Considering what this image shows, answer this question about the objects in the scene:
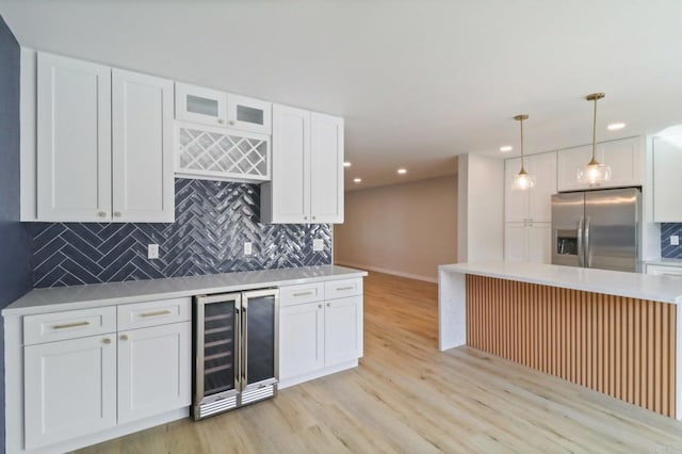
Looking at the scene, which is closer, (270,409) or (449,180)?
(270,409)

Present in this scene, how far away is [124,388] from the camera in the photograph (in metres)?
2.02

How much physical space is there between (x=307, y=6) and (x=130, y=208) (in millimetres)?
1715

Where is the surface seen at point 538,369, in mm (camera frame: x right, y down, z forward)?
(1801, 1296, 3043)

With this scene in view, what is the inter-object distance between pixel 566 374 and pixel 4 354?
12.8ft

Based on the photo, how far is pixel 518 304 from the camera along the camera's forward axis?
3.24m

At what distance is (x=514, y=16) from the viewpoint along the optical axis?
170cm

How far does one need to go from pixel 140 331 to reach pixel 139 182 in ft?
3.27

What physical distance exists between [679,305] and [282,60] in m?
3.01

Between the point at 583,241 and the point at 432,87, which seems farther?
the point at 583,241

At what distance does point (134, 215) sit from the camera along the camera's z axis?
2.29m

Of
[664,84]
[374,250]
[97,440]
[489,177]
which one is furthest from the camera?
[374,250]

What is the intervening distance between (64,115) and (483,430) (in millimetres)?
3314

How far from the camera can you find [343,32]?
1848mm

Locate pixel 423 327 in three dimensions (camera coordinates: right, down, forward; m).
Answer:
(1.04, 1.27, 4.21)

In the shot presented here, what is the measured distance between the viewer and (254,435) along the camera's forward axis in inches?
82.7

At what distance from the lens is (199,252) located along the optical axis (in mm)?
2773

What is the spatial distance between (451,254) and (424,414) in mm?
4921

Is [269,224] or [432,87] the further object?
[269,224]

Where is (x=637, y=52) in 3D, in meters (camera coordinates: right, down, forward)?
(1.82, -1.07, 2.05)

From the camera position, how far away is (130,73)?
2268 millimetres

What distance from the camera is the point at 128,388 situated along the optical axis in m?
2.04

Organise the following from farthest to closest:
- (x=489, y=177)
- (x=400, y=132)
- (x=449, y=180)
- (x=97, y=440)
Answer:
(x=449, y=180) > (x=489, y=177) > (x=400, y=132) > (x=97, y=440)
